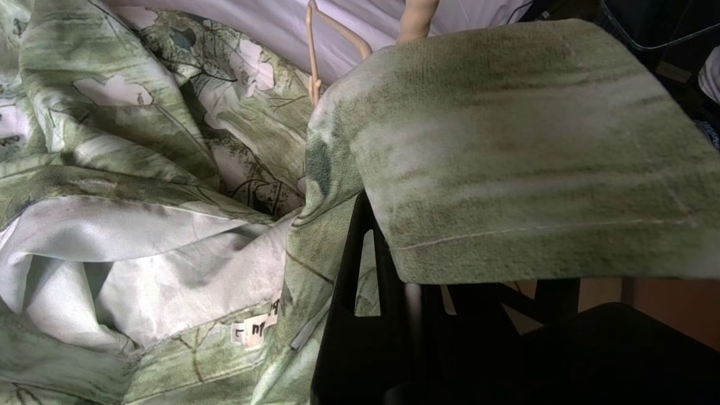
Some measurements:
What's the depth of the point at (75, 291) in this frame, in centimetres?
20.4
What's the depth of the point at (264, 47) in this frame, in centimetres?
36.9
What's the depth of the point at (195, 32) in this frame, in centimetres?
31.6
What's the depth of the point at (154, 105) in this frame, in centimetres?
27.9
What's the depth of the point at (201, 169) in this frame, in centimetres?
28.3
What's the depth of the point at (110, 50) in this frame, in centimetres?
26.8
What is the distance between the camera and the point at (158, 342), in centimetres?
22.0
Please give distance of the point at (195, 32) from the point at (201, 169). I need it in centimetres.
11.6
